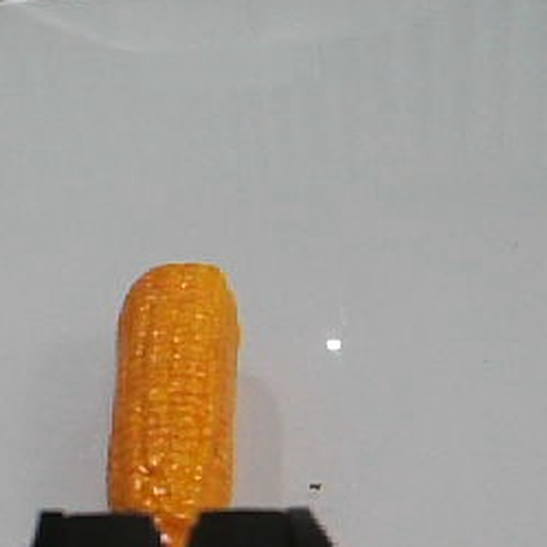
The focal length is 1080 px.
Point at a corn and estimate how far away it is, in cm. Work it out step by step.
Position in the image: (176, 378)
Edge pixels: (112, 413), (235, 417)
Size in the image = sqrt((235 - 112)^2 + (417 - 413)^2) = 123 px
True size ≈ 3.9 cm
Distance from the camera = focal length * true size / size in the image = 1080 * 3.9 / 123 = 34.2 cm
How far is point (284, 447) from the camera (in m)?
0.375
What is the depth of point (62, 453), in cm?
38.7
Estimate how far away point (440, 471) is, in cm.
35.5
